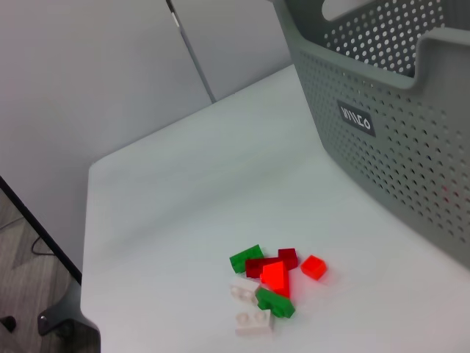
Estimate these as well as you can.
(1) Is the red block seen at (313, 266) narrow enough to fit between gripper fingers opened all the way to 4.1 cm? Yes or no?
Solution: yes
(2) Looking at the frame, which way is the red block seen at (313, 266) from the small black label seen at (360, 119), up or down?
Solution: down
